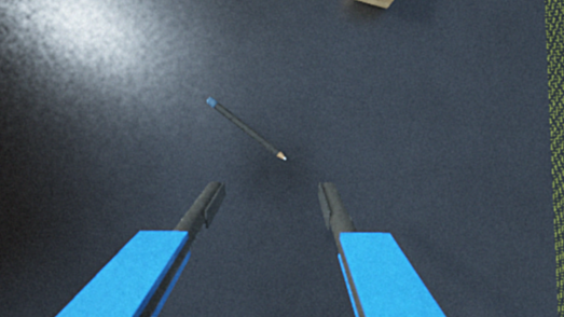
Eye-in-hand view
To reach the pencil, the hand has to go left.
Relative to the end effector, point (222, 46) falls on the left.
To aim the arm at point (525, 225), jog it 251 millimeters right and 71 millimeters down.
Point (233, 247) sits 115 millimeters from the gripper's fingertips.
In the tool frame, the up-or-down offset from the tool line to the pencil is 27 millimeters up.
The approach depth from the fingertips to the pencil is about 77 millimeters.
